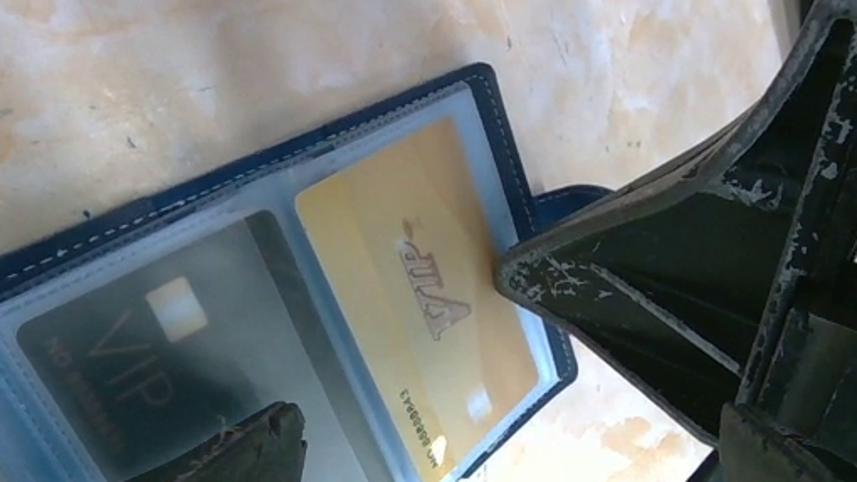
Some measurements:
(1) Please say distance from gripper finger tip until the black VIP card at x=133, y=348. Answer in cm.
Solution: Approx. 7.4 centimeters
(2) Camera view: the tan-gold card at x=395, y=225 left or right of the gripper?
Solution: Left
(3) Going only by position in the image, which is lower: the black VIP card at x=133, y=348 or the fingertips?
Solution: The fingertips
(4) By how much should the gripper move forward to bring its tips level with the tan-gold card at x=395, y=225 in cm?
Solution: Approx. 5.2 centimeters
